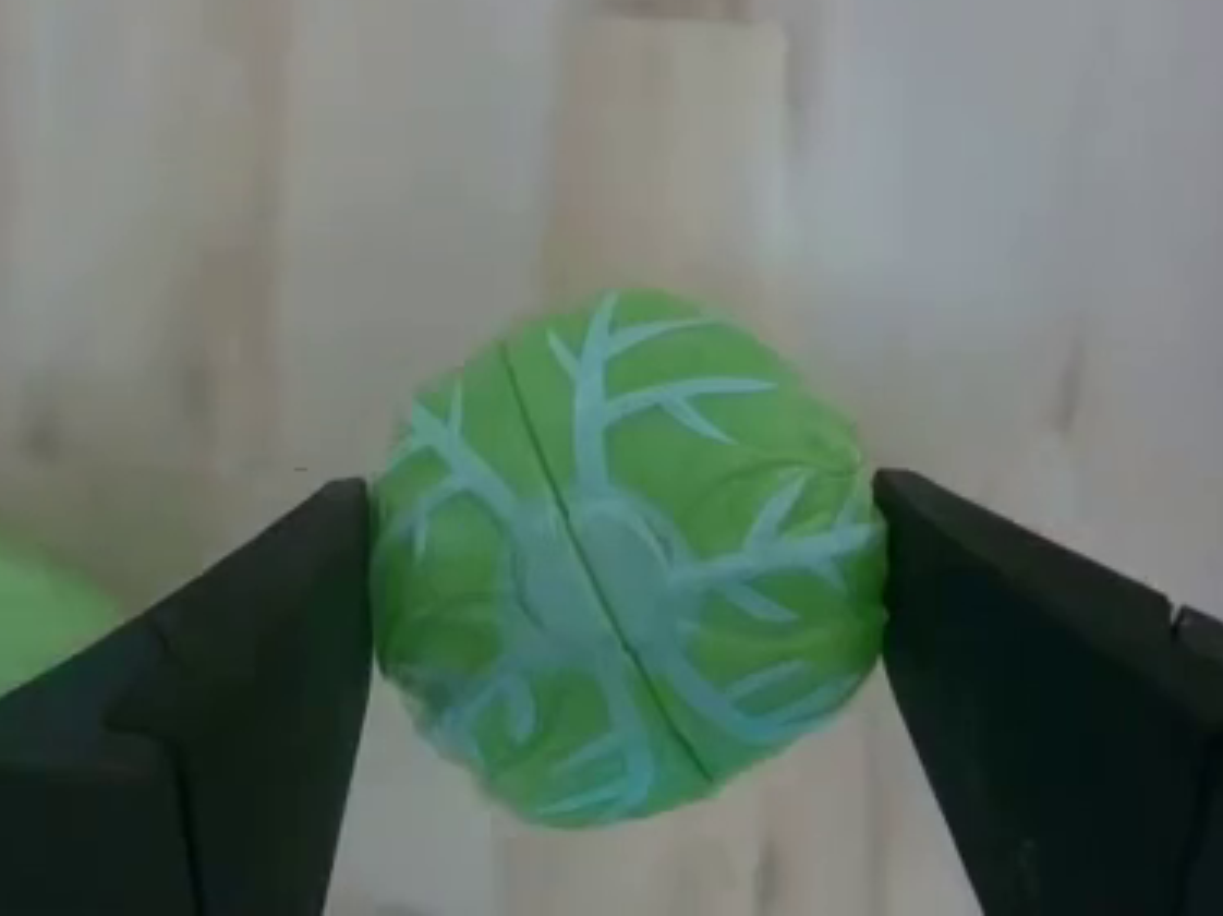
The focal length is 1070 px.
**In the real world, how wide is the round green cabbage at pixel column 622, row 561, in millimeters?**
Approximately 47 millimeters

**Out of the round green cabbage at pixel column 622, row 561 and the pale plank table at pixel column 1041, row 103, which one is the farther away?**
The pale plank table

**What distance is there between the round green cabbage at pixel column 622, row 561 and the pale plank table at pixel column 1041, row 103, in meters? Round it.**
Approximately 0.12 meters

